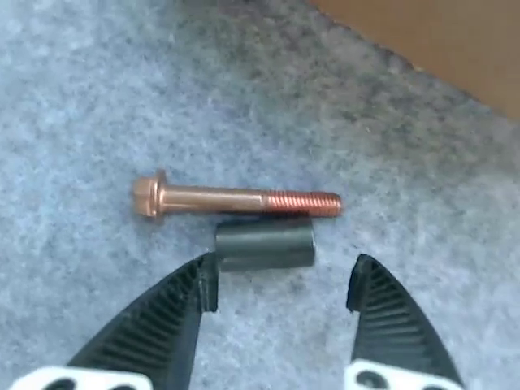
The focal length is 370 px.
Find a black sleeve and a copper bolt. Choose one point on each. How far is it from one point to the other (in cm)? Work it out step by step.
Black sleeve: at (266, 246), depth ≈ 13.4 cm
Copper bolt: at (236, 201), depth ≈ 13.6 cm
Gap across the image ≈ 2.0 cm
Depth gap = 13.6 − 13.4 = 0.2 cm
Straight-line distance = √(gap across the image² + depth gap²) = √(2.0² + 0.2²) = 2.0 cm
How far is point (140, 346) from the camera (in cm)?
8.3
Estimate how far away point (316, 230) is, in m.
0.148
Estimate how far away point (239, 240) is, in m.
0.135
